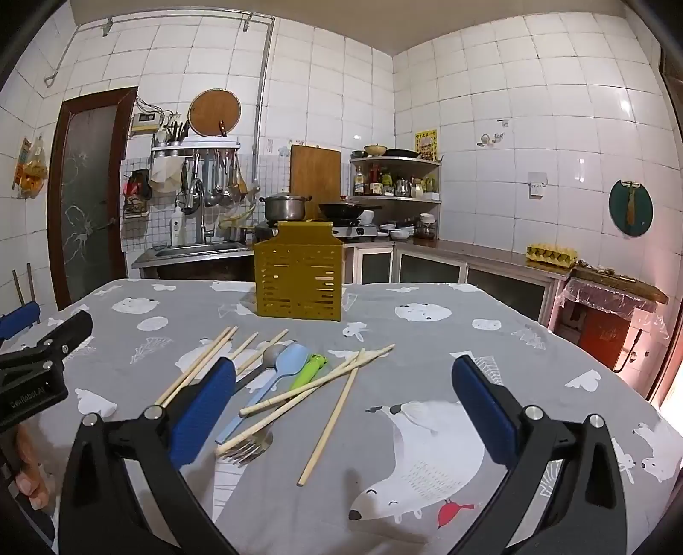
How far is the yellow slotted utensil holder @ (299, 282) from where the picture was taken in cm?
Answer: about 44.2 cm
Depth estimate for the metal spoon @ (273, 354), please. (in cm)
Answer: about 30.6 cm
Give me the depth of the light blue spoon @ (277, 376). (in cm)
Answer: about 28.3 cm
I need the actual distance from the light blue spoon @ (277, 376) to the green-handled fork @ (309, 369), not the on-screen one. (in cm)
Answer: about 3.8 cm
